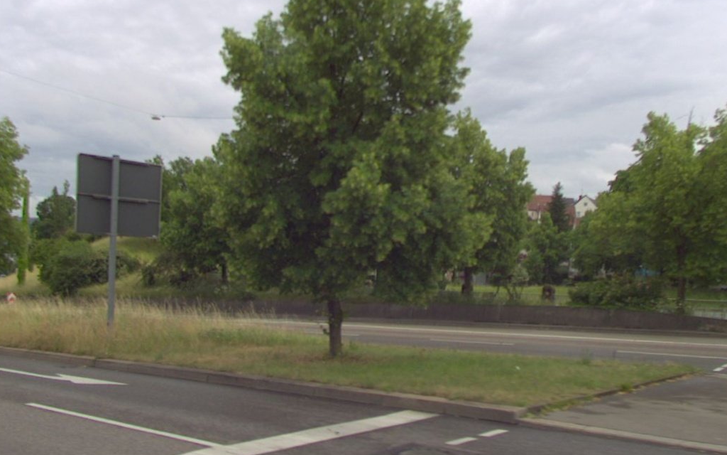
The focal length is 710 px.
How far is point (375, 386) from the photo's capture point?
10.4m

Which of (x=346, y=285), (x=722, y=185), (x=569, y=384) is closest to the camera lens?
(x=569, y=384)

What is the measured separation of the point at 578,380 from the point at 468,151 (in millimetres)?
4231

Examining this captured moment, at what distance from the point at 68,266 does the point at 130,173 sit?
4636 cm

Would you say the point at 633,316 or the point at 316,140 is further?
the point at 633,316

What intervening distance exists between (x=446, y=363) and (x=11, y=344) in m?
10.8

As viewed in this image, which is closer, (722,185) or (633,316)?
(722,185)

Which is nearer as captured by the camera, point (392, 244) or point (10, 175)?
point (392, 244)

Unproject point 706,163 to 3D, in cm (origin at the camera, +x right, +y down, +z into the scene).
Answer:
(1323, -236, 2815)

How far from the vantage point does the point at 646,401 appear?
1077 cm

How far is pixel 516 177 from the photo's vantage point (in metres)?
33.7

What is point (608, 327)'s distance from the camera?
2996 centimetres

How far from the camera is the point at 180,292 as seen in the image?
50725 mm

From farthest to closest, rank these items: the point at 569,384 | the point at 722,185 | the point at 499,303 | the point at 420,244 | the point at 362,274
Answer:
the point at 499,303
the point at 722,185
the point at 362,274
the point at 420,244
the point at 569,384

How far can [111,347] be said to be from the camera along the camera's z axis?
598 inches

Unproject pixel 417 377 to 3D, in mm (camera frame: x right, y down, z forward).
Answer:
(857, 2321, 11180)

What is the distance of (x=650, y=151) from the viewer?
100ft

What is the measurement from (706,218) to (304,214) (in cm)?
2012

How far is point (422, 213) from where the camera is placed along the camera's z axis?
11.8 meters

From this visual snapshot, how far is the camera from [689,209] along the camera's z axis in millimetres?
27904

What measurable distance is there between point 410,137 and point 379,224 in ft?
5.68

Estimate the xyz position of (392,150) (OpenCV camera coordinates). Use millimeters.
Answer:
(475, -1271, 12229)

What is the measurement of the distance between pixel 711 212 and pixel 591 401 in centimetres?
2026
